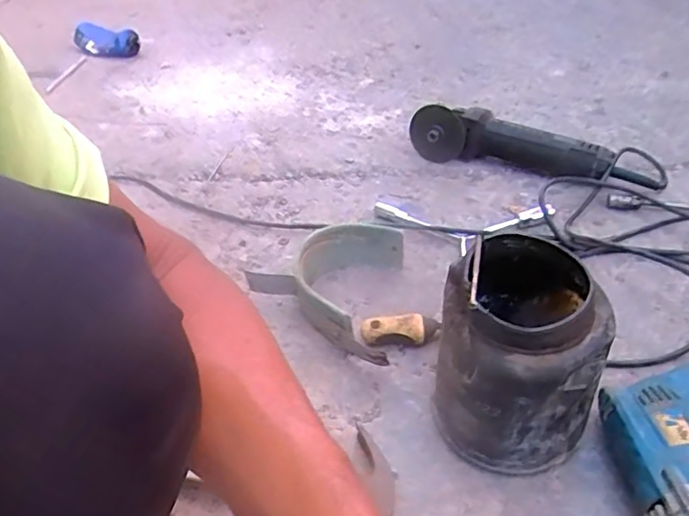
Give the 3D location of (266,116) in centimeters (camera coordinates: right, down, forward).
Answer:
(-14.9, -27.2, 112.7)

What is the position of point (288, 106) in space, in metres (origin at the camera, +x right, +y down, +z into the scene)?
(-0.109, -0.298, 1.152)

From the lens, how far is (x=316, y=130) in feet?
3.513

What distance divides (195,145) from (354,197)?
37.2cm

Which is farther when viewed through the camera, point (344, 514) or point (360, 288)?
point (360, 288)

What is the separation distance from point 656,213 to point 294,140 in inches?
23.62

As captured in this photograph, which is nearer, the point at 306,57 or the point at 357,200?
the point at 357,200

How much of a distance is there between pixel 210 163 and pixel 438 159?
390mm

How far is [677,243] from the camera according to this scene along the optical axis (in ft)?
2.470

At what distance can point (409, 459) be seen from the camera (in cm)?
53.9

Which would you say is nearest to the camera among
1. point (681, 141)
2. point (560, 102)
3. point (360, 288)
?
point (360, 288)

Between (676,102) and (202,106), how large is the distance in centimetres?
89.9

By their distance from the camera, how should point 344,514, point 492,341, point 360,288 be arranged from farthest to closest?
point 360,288
point 492,341
point 344,514

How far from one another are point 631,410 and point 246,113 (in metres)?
0.862

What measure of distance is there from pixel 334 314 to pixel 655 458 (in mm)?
311

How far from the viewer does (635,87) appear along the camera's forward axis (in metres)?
1.142

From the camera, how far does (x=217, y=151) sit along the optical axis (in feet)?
3.394

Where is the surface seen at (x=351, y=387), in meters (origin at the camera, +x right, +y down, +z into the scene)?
(0.007, 0.135, 0.610)

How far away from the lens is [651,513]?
0.441 m

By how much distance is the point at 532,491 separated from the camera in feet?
1.667

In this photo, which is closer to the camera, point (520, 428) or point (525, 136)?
point (520, 428)

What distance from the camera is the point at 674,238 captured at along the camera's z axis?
0.762 meters

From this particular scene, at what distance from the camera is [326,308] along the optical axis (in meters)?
0.616
